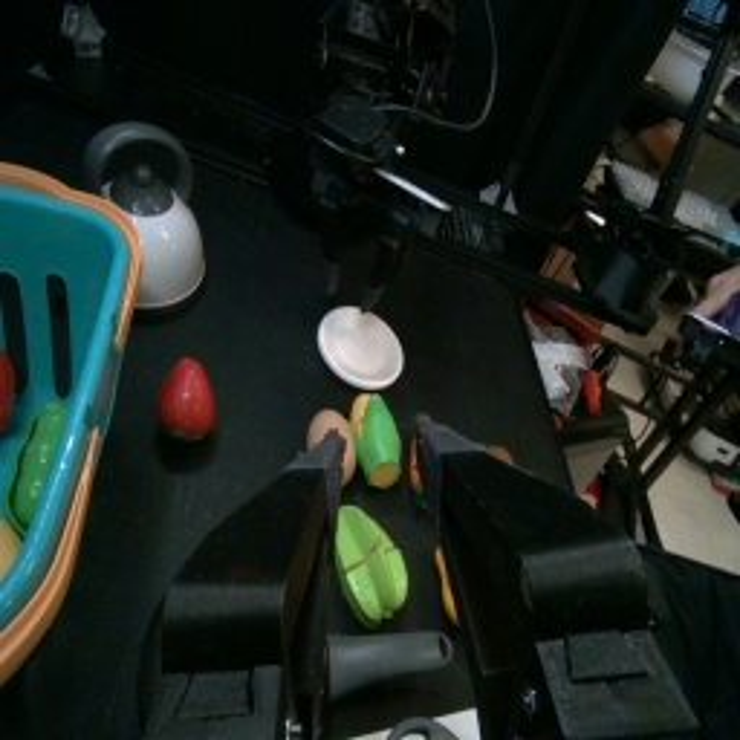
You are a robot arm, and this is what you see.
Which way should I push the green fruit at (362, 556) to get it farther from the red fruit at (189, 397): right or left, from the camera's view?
Right.
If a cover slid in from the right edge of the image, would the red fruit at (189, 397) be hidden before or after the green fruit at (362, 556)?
After.
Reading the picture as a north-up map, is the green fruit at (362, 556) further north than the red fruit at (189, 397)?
No.
